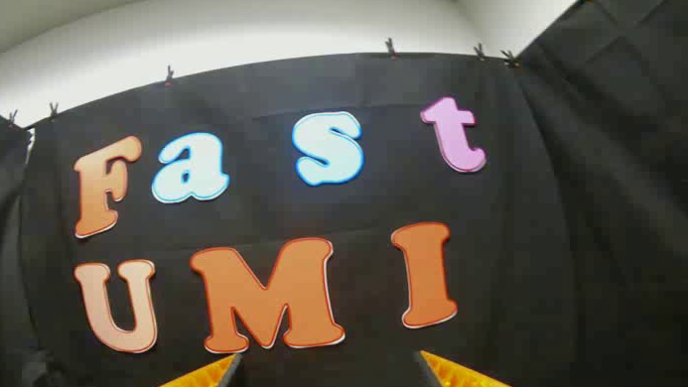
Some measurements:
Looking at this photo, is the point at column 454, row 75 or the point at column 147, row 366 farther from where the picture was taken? Comparing the point at column 147, row 366 and the point at column 454, row 75, the more distant object is the point at column 454, row 75.
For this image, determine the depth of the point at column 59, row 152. The point at column 59, row 152 lies at roughly 814 mm from the camera.
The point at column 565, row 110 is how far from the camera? The estimated depth of the point at column 565, row 110 from the camera is 921 mm.
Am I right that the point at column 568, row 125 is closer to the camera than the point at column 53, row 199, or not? No
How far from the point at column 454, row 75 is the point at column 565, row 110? The actual distance between the point at column 565, row 110 and the point at column 454, row 75 is close to 425 mm.
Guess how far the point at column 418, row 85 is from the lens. The point at column 418, row 85 appears at a camera distance of 999 mm.
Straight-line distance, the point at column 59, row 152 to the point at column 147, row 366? The actual distance between the point at column 59, row 152 and the point at column 147, row 366 is close to 881 mm.
